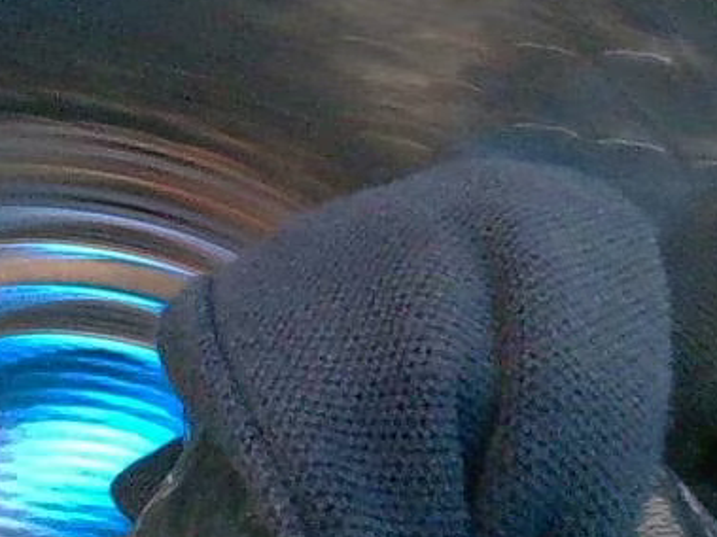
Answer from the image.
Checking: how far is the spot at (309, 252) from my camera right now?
About 7.6 centimeters from the camera.
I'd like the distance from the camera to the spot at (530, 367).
I'd say 6.1 centimeters.
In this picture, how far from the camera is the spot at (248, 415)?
Looks like 6.2 centimeters.
